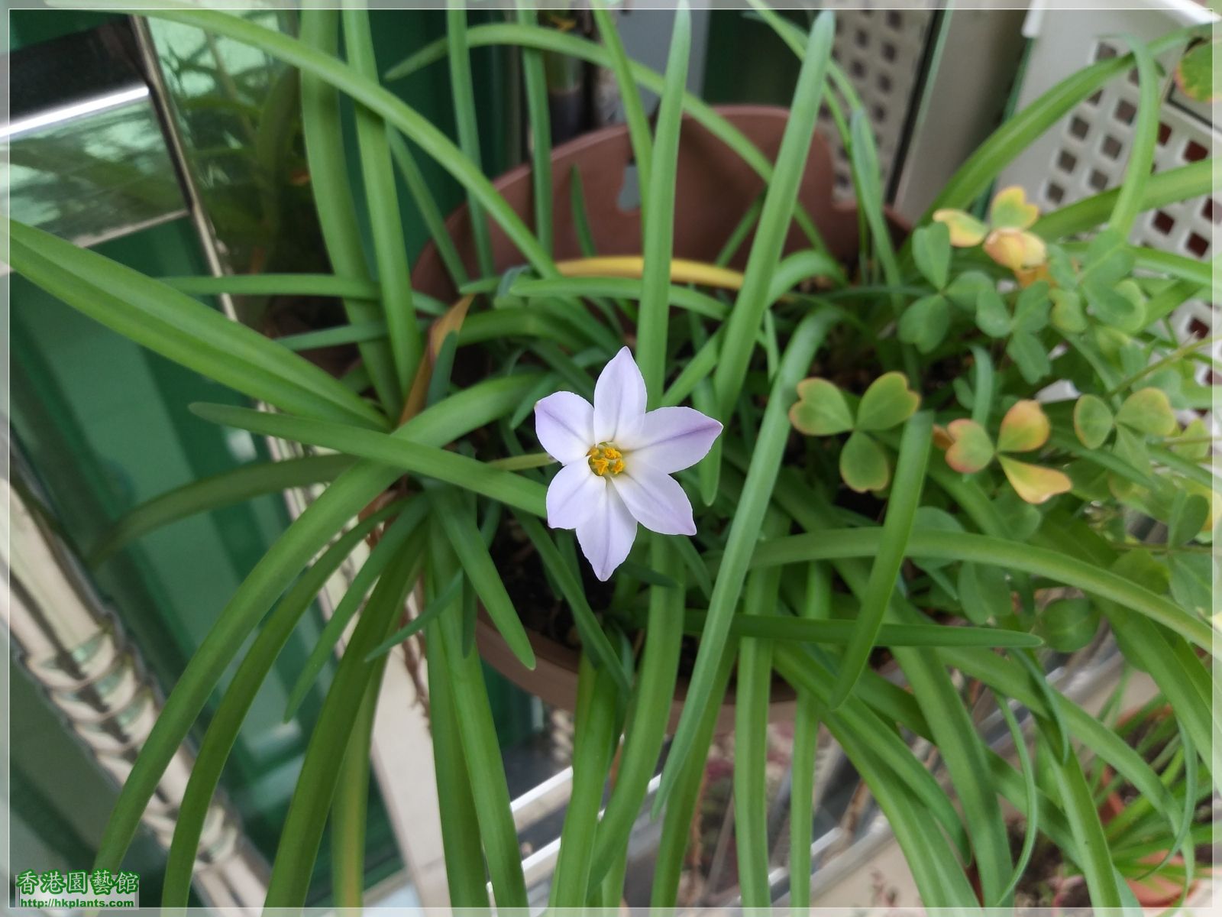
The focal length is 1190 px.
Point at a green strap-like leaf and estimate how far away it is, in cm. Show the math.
Pixel: (743, 538)
Opposite edges: (659, 810), (813, 315)
Span in the image = sqrt((813 - 659)**2 + (810 - 315)**2) = 518 px
Real span ~ 10.2 cm
Distance = focal length * real span / span in the image = 1190 * 10.2 / 518 = 23.4 cm
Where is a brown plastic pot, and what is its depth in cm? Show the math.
Pixel: (617, 232)
Opposite edges: (539, 697), (686, 120)
Span in the image = sqrt((686 - 539)**2 + (697 - 120)**2) = 595 px
Real span ~ 15.8 cm
Distance = focal length * real span / span in the image = 1190 * 15.8 / 595 = 31.6 cm
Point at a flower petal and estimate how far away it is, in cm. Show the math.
Pixel: (670, 438)
Opposite edges: (617, 445), (720, 429)
Span in the image = sqrt((720 - 617)**2 + (445 - 429)**2) = 104 px
Real span ~ 1.6 cm
Distance = focal length * real span / span in the image = 1190 * 1.6 / 104 = 18.3 cm
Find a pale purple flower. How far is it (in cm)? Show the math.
Pixel: (619, 462)
Opposite edges: (606, 578), (626, 348)
Span in the image = sqrt((626 - 606)**2 + (578 - 348)**2) = 231 px
Real span ~ 3.5 cm
Distance = focal length * real span / span in the image = 1190 * 3.5 / 231 = 18.0 cm
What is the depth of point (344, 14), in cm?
24.1
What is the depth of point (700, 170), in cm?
32.2
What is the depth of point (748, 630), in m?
0.242
